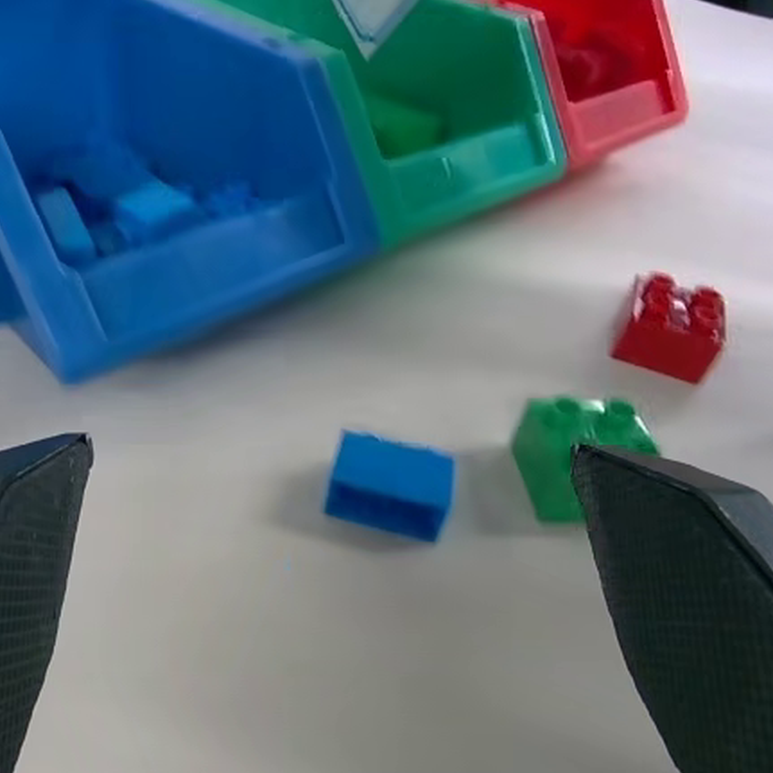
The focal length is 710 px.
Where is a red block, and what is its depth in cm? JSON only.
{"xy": [671, 327], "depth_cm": 24.1}
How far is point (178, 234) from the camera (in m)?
0.210
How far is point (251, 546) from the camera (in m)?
0.176
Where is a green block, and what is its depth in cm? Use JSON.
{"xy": [556, 424], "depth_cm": 19.9}
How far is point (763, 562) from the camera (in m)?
0.065
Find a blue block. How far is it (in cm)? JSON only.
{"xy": [388, 486], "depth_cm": 18.0}
